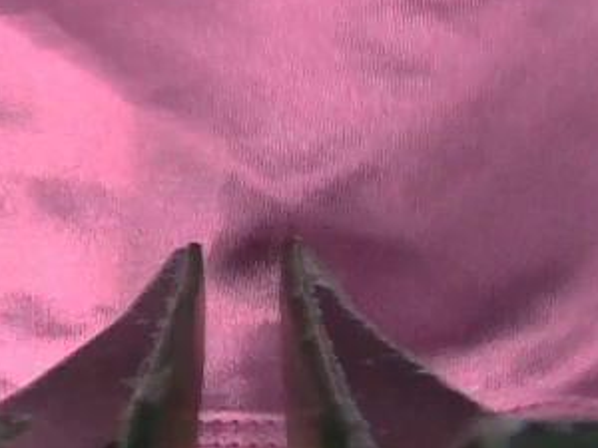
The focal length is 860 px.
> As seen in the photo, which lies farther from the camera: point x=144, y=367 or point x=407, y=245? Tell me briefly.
Looking at point x=144, y=367 and point x=407, y=245, the one further back is point x=407, y=245.
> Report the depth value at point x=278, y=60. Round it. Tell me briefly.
The distance between the lens and point x=278, y=60 is 15 cm.
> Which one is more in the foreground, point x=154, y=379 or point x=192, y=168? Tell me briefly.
Point x=154, y=379 and point x=192, y=168 differ in depth, and the closer of them is point x=154, y=379.
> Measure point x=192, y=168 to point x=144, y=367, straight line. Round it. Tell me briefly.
The direct distance between point x=192, y=168 and point x=144, y=367 works out to 7 cm.
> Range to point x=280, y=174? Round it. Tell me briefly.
Measured from the camera, point x=280, y=174 is 16 cm away.
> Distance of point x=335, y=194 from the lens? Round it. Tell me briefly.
Point x=335, y=194 lies at roughly 15 cm from the camera.
